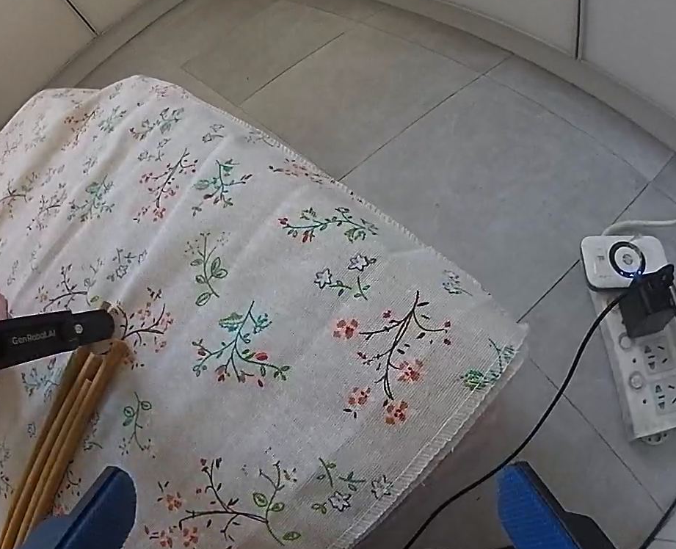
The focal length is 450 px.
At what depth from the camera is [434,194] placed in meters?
0.556

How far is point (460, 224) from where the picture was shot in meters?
0.527

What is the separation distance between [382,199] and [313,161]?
0.429 feet

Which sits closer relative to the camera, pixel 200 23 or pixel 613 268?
pixel 613 268

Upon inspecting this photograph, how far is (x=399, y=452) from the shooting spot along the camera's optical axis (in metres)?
0.176

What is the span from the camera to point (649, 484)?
0.333 meters

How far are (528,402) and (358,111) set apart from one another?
0.479 meters

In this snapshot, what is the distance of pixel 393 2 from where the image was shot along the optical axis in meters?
0.779

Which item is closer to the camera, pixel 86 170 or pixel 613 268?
pixel 86 170

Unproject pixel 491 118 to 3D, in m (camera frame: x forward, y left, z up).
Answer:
(0.591, -0.215, 0.226)

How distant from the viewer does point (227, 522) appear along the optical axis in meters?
0.177

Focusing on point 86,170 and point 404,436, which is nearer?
point 404,436

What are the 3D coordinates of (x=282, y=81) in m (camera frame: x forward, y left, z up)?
(0.765, 0.096, 0.352)

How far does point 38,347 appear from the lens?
15.9 centimetres

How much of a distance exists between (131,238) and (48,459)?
15.5cm

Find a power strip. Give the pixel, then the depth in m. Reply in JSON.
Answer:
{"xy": [653, 389], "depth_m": 0.348}

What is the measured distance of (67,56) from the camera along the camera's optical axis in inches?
40.33

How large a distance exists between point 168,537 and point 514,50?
0.755 metres
